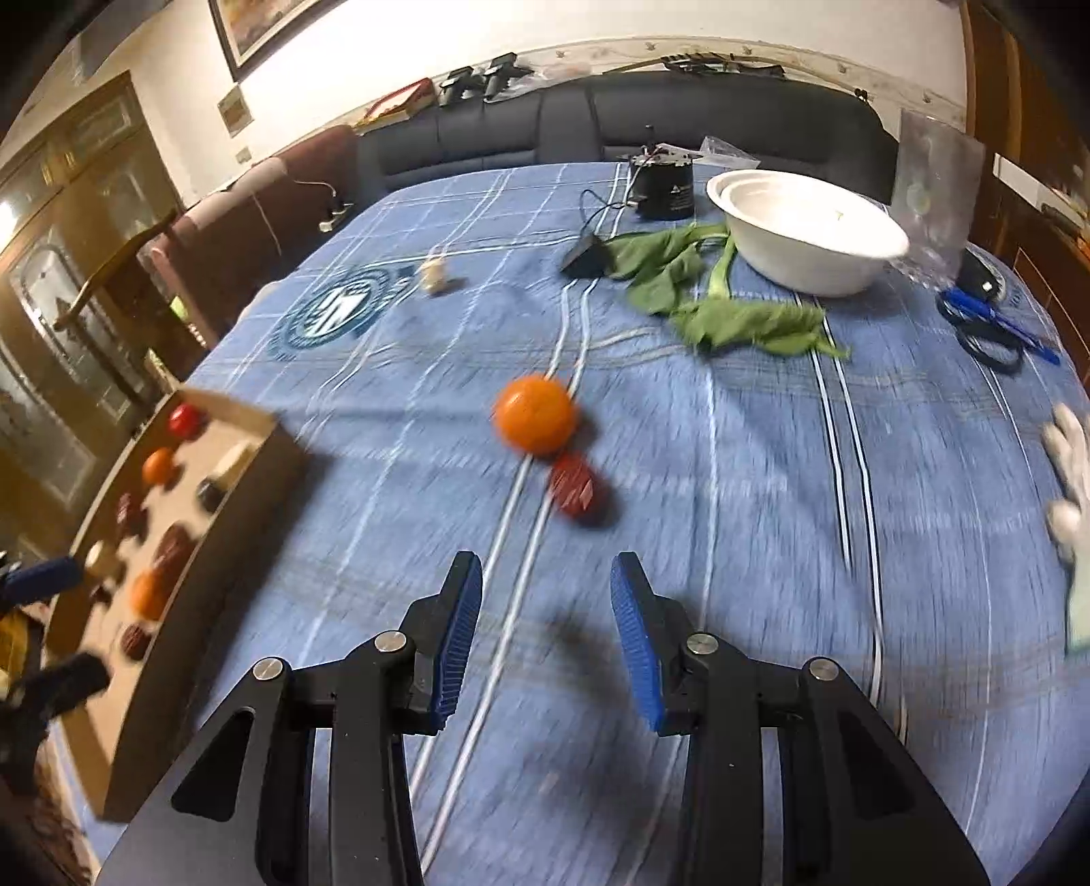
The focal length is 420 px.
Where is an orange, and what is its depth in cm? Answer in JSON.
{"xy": [535, 416], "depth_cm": 17.0}
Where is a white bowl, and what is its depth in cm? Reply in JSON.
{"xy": [792, 241], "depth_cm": 18.1}
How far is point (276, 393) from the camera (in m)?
0.268
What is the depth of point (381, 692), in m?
0.062
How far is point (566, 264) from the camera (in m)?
0.263
